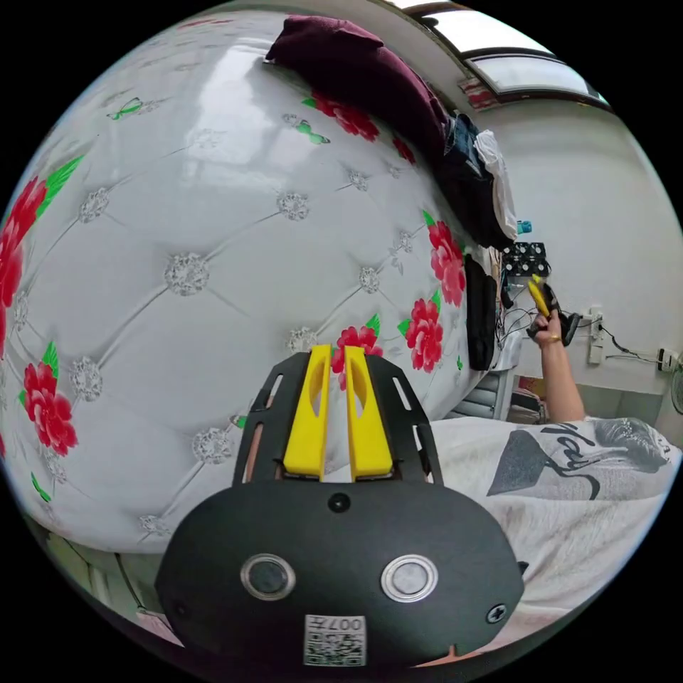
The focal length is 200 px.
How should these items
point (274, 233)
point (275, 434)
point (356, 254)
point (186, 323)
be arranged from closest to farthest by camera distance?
point (275, 434) < point (186, 323) < point (274, 233) < point (356, 254)

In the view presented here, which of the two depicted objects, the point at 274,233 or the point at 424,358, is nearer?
the point at 274,233

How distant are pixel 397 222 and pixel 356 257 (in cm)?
12.6

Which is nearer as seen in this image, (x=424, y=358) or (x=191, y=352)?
(x=191, y=352)

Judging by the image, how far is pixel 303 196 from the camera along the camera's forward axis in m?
0.18

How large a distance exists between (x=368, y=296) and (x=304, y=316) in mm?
92

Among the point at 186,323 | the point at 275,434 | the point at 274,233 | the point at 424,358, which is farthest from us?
the point at 424,358

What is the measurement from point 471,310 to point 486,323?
0.11 m

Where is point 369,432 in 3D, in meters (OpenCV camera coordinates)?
(0.010, 0.033, 0.072)

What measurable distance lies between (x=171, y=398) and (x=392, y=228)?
33.8 centimetres

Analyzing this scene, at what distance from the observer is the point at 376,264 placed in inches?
9.82

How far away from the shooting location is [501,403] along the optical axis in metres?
1.11

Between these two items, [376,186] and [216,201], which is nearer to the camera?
[216,201]

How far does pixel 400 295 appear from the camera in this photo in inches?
11.24

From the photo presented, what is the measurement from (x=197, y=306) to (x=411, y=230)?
337 mm

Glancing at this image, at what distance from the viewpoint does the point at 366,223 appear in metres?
0.23

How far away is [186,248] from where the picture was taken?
116mm

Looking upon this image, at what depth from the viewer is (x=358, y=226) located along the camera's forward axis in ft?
0.74

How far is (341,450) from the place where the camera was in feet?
0.75

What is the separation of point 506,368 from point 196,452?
143.4 cm

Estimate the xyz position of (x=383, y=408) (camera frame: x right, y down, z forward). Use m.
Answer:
(0.016, 0.026, 0.082)

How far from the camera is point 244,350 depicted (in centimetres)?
15.5

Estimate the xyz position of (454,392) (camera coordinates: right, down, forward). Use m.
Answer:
(0.282, 0.114, 0.459)
